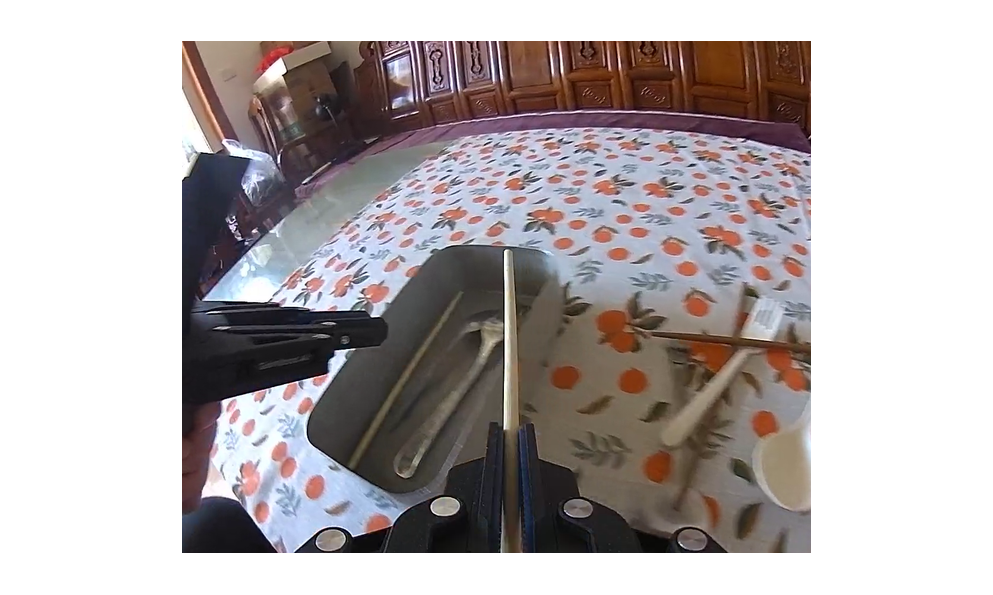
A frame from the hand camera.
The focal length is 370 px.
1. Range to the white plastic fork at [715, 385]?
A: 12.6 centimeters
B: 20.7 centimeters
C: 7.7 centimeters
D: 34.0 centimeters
B
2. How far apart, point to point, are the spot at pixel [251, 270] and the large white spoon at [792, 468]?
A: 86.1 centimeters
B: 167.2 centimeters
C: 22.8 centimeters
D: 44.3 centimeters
A
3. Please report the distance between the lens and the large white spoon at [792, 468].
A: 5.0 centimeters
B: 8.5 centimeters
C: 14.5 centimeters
C
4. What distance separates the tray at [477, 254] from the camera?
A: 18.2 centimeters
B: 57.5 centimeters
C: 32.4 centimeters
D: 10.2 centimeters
C
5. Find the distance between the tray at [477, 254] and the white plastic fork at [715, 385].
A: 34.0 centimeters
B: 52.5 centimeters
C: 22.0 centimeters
C
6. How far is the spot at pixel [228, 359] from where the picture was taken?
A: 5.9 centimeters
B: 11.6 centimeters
B
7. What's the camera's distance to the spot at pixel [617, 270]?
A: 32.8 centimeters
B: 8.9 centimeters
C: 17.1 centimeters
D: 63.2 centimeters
A
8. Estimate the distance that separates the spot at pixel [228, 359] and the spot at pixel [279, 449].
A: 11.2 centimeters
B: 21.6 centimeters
B
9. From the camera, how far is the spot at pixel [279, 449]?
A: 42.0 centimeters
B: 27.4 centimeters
B
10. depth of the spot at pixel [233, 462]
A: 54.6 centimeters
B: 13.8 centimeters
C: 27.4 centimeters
C
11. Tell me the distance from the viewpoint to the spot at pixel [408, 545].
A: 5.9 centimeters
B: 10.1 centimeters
A
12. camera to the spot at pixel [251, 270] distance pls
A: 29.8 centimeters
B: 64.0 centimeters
B
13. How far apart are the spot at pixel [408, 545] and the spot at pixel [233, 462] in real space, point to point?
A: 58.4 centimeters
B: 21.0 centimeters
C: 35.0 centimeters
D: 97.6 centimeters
C
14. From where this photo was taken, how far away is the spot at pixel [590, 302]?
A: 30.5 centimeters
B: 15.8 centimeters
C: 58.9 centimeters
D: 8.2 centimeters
A
